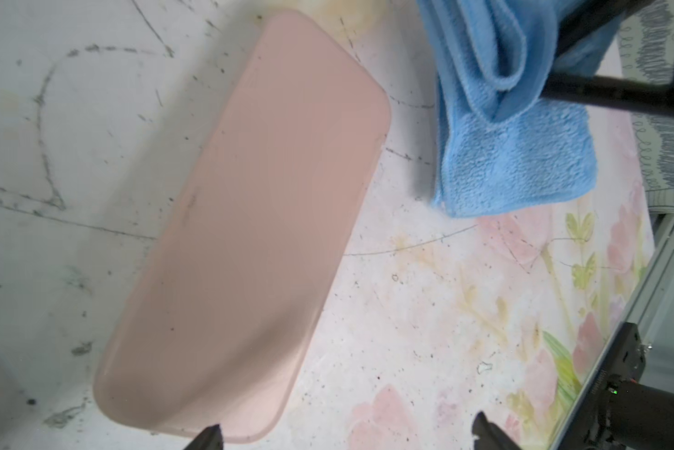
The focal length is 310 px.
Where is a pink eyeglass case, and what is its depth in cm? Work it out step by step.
Pixel: (249, 229)
Endpoints: (171, 434), (338, 44)
Span in the image = sqrt((338 - 171)^2 + (434 - 44)^2) = 424 px
Actual span: about 16.3 cm
Depth = focal length * actual span / span in the image = 310 * 16.3 / 424 = 11.9 cm
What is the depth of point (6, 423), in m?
0.11
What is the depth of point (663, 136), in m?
0.42
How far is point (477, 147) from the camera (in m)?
0.16
